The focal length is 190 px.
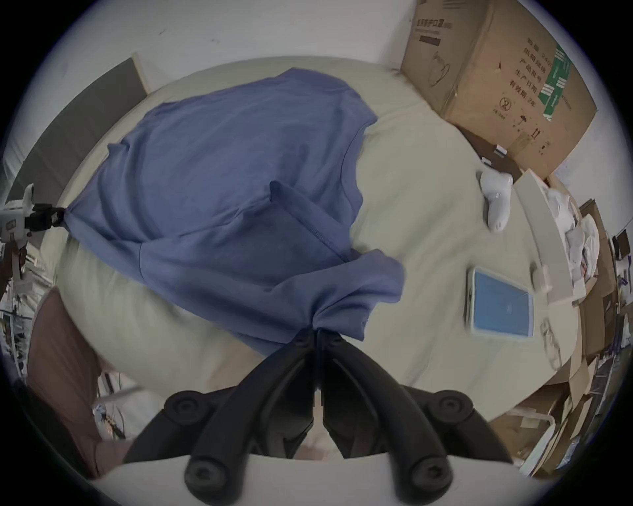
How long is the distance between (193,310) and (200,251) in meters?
0.051

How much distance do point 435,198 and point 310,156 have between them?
0.161m

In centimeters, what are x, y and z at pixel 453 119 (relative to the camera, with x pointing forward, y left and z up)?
(30.7, -34.8, 34.1)

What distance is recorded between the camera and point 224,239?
15.1 centimetres

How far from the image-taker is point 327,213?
0.170m

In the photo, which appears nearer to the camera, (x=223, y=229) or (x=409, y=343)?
(x=409, y=343)

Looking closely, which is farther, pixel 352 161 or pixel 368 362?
pixel 352 161

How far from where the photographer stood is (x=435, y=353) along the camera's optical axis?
0.128 metres

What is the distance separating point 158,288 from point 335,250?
0.163m

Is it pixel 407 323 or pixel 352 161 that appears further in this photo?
pixel 352 161

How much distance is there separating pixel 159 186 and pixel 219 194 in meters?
0.093

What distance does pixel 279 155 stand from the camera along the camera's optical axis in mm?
196

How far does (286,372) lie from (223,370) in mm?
94

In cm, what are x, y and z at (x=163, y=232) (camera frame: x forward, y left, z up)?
(14.9, 15.5, 2.1)

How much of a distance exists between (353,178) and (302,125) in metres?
0.123

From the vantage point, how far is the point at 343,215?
0.170m

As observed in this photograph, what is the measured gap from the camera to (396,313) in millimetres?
141

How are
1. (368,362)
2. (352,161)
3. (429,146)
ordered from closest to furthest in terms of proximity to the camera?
1. (368,362)
2. (352,161)
3. (429,146)

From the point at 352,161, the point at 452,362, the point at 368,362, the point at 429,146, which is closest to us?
the point at 368,362

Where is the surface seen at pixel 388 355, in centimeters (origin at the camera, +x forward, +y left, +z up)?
(12.7, -5.8, -8.1)

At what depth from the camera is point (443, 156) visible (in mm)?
236

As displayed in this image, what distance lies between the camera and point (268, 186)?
17.6 cm

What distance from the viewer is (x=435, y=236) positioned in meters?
0.174
